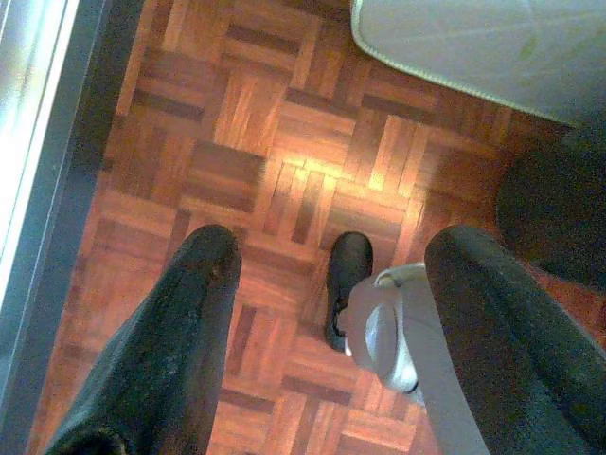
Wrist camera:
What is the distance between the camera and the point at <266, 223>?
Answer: 641 millimetres
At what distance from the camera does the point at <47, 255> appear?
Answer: 567 millimetres
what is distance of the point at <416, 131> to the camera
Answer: 630 millimetres
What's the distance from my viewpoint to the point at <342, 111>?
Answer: 631 millimetres
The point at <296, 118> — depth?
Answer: 631 millimetres
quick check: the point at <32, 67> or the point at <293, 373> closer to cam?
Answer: the point at <32, 67>
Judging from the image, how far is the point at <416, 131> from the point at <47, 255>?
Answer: 606 millimetres
